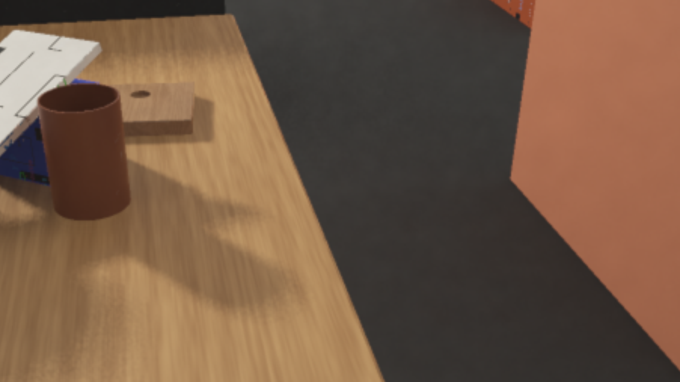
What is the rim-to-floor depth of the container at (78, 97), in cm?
about 5.7 centimetres
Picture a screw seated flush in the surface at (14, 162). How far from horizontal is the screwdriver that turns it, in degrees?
about 0 deg
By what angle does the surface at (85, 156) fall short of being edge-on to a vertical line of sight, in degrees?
about 0 deg
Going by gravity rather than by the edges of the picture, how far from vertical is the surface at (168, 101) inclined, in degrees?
about 90 deg
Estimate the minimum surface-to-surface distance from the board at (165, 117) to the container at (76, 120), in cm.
about 6.4 centimetres
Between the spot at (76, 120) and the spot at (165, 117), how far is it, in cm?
about 12.4 centimetres
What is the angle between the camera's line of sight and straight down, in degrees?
about 62 deg
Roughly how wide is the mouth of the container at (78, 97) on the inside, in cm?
about 3.9 centimetres
